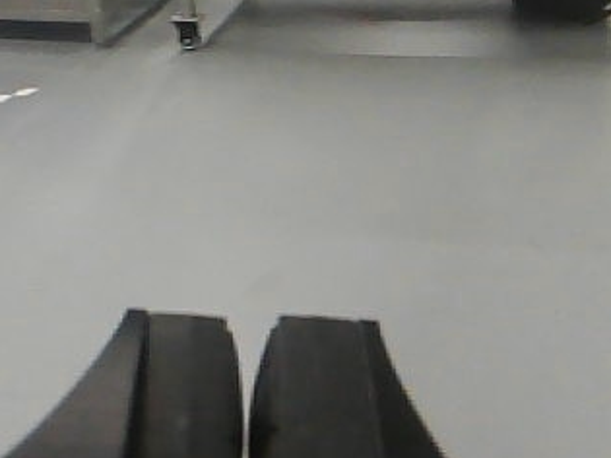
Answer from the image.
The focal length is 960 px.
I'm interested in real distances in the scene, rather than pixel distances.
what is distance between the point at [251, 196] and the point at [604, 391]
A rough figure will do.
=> about 3 ft
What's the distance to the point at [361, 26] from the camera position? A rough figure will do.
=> about 10 ft
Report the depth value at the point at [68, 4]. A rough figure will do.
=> about 9 ft
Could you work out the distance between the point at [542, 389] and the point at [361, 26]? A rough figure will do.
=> about 6 ft
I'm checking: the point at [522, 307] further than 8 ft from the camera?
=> no
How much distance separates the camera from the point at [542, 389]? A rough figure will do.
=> about 5 ft
